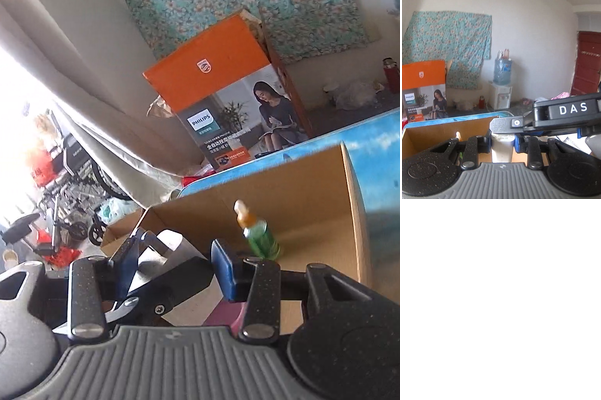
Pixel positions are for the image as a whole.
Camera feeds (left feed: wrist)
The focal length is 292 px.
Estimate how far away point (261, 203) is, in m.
0.38
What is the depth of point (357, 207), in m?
0.21
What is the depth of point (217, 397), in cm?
4.0
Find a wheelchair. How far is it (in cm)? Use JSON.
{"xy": [68, 193], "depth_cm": 189.1}
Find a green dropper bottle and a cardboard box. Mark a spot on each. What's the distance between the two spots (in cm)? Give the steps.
Green dropper bottle: at (258, 233), depth ≈ 35.6 cm
Cardboard box: at (317, 189), depth ≈ 33.3 cm
Offset across the image ≈ 9.1 cm
Depth offset = 35.6 − 33.3 = 2.3 cm
Straight-line distance = √(offset across the image² + depth offset²) = √(9.1² + 2.3²) = 9.4 cm
